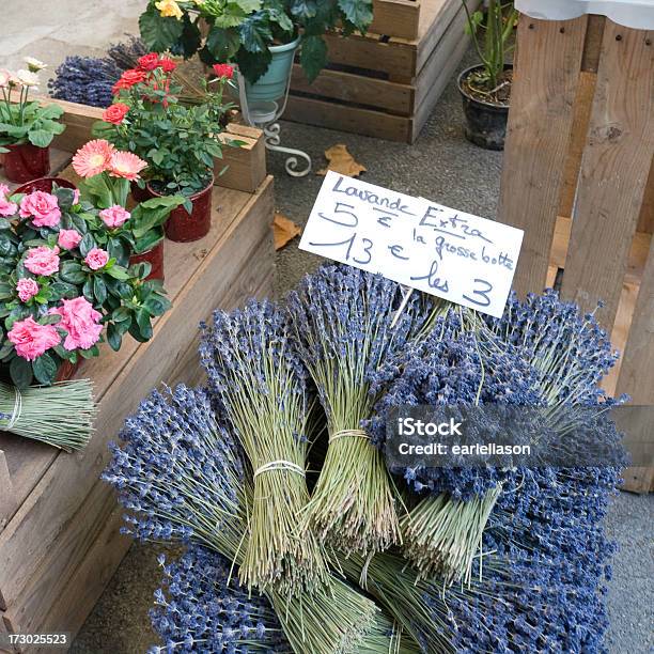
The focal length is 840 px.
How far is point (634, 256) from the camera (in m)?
2.24
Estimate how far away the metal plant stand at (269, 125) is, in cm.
315.9
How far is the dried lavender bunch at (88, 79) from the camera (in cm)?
260.2
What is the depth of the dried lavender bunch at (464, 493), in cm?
120.4
